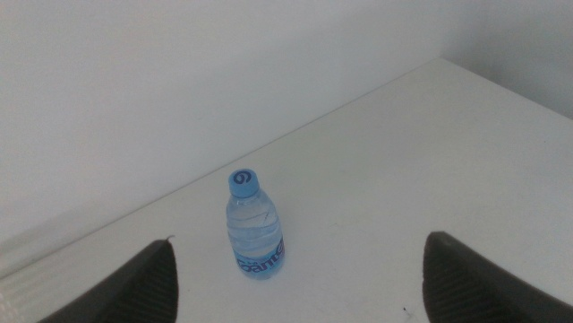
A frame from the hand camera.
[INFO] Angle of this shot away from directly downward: 47°
